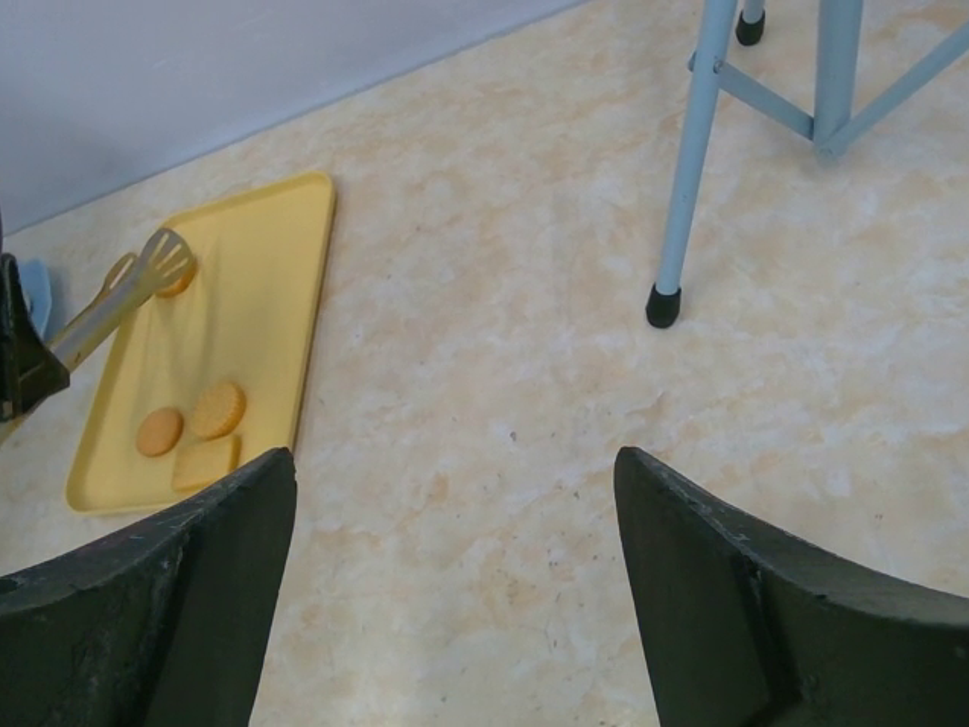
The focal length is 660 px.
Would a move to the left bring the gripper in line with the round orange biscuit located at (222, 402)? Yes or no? yes
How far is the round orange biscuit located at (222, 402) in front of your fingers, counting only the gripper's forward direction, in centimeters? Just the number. 22.8
